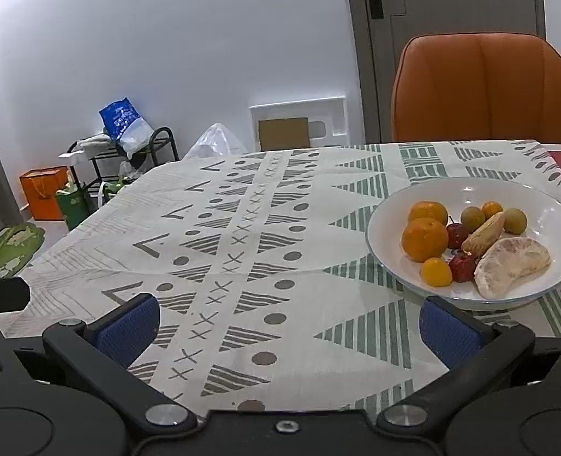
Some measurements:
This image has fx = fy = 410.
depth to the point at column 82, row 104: 2.153 m
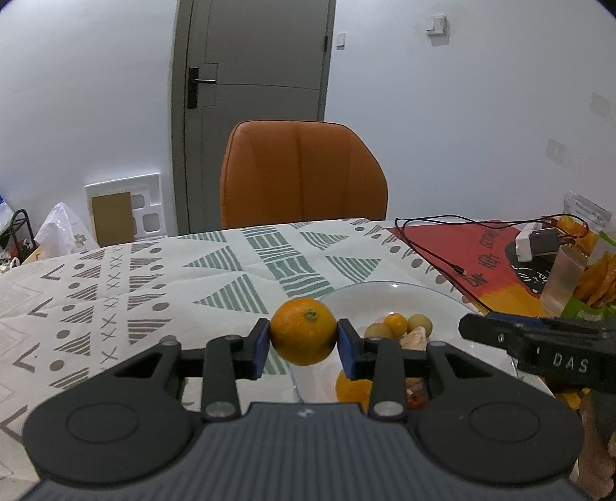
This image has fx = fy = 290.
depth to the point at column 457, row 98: 0.771 m
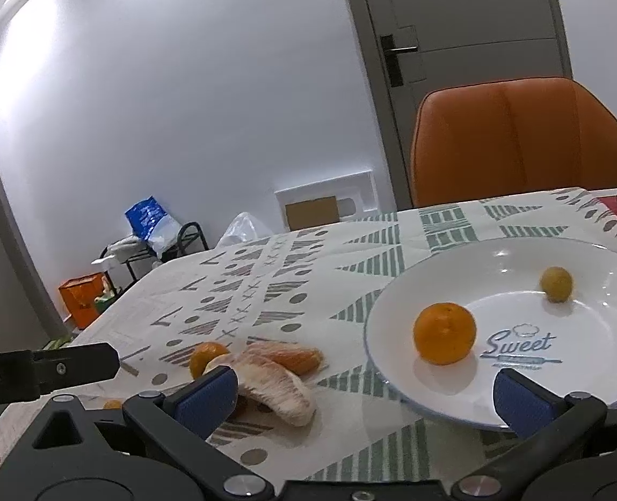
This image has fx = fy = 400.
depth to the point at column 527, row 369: 0.220 m
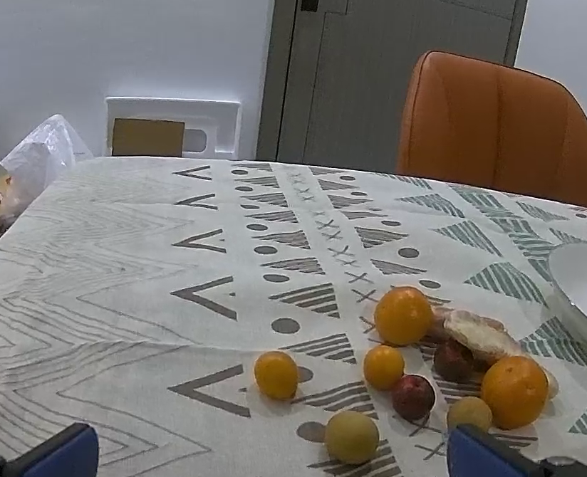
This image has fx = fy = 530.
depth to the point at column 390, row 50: 1.761 m
